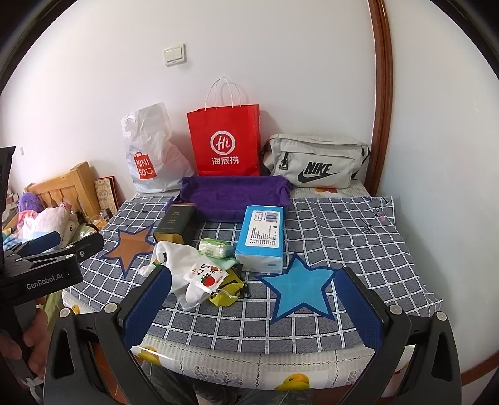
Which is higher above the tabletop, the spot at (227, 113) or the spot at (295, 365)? the spot at (227, 113)
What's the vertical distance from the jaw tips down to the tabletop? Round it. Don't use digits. twenty-two centimetres
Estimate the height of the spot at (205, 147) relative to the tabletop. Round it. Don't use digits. fourteen centimetres
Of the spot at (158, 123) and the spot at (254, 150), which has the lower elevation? the spot at (254, 150)
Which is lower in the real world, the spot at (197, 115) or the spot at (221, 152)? the spot at (221, 152)
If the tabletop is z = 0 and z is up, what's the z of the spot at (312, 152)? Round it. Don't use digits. twelve centimetres
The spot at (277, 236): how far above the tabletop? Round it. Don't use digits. five centimetres
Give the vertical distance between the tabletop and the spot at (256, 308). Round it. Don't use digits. zero centimetres
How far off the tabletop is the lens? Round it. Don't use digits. thirty-two centimetres
